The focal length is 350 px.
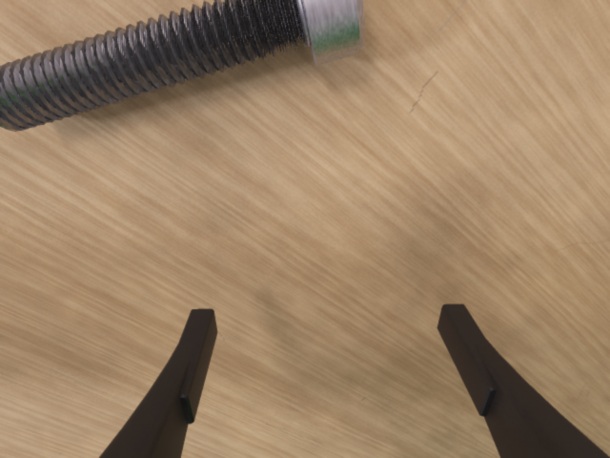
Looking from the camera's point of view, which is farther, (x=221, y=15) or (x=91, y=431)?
(x=91, y=431)

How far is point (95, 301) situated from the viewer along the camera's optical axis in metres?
0.178

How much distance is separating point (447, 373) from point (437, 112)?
15.5 cm

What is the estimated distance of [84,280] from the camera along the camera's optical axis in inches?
6.74

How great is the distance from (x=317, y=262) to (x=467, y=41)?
0.107m

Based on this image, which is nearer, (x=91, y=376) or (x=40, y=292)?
(x=40, y=292)

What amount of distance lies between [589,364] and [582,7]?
196 mm

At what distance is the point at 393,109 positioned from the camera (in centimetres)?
13.5

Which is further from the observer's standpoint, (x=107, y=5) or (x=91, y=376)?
(x=91, y=376)

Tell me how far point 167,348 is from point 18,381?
0.308ft

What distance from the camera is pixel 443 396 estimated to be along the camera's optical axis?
22.1 centimetres

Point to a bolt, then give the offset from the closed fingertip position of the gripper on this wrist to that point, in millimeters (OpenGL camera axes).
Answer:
[171,54], offset (-47, 82, 21)

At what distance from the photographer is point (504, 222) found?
6.34 inches

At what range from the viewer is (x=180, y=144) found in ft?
0.460

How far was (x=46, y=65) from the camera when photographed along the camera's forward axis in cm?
10.5

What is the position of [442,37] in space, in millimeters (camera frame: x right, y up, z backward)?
(48, 67, -124)

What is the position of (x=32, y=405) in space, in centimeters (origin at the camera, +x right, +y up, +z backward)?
(-16.7, -10.8, -21.6)

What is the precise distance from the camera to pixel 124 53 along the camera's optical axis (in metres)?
0.104
